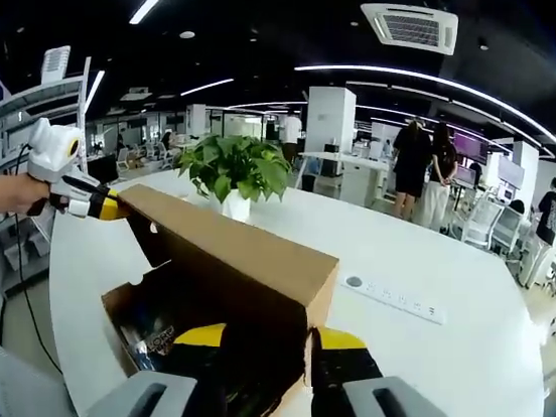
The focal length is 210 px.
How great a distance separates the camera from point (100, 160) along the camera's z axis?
186.2 cm

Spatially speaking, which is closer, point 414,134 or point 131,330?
point 131,330

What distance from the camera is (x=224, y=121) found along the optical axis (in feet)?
19.288

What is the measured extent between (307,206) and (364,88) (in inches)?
219.05

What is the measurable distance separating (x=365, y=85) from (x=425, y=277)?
5620 mm

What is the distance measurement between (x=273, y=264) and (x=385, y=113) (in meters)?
7.133

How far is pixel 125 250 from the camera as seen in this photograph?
498 mm

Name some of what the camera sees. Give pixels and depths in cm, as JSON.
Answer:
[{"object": "shoe box", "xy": [135, 305], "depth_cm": 28.1}]

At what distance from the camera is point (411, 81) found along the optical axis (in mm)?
3512

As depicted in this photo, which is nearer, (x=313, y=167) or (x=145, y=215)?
(x=145, y=215)

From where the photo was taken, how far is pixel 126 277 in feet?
1.294

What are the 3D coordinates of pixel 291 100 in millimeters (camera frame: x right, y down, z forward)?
(421, -3176, 5650)

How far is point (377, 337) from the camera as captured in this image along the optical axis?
303 millimetres

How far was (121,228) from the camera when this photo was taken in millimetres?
623

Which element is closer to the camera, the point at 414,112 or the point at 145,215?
the point at 145,215

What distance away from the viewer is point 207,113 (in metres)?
5.980

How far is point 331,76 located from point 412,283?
17.650 feet

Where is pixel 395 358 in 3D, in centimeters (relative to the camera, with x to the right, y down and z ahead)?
(20.6, 24.8, 25.5)
